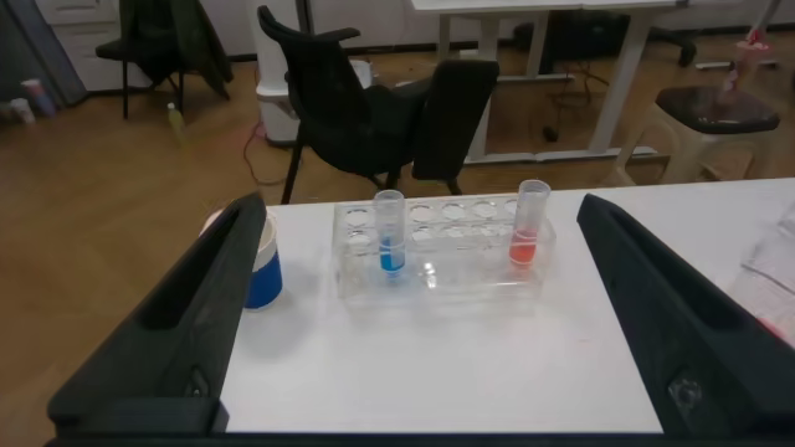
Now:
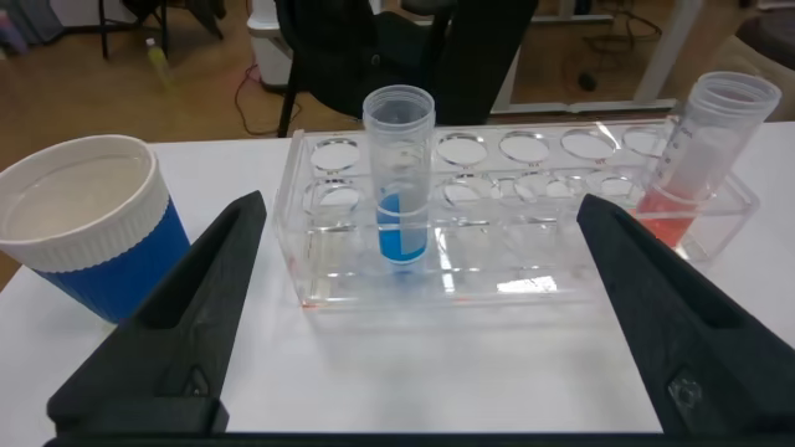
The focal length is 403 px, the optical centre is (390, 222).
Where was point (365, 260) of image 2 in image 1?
[373, 271]
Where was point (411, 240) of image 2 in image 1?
[396, 259]
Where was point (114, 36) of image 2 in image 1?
[133, 99]
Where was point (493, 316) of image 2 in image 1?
[441, 299]
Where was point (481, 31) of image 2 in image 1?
[449, 110]
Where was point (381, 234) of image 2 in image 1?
[381, 256]
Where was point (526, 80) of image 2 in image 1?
[497, 133]
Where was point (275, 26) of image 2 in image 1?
[281, 93]
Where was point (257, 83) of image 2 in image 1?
[263, 140]
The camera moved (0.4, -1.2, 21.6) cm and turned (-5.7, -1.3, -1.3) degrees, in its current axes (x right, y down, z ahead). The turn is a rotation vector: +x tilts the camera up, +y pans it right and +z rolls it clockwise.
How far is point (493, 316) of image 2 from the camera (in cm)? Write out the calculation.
Same point in image 1: (441, 299)
Lens distortion: small
With the camera's turn undone = (441, 299) rotated by (5.7, 1.3, 1.3) degrees = (448, 259)
Disparity in y = 259 - 316 = -57 px
Pixels from centre = 259 - 222 = 37 px
Depth = (focal length × move down - pixels from centre × move ahead) / disparity = (403 × (-1.2) - 37 × 21.6) / (-57) = (-483.6 - 799.2) / (-57) = -1282.8 / (-57) = 22.5 cm
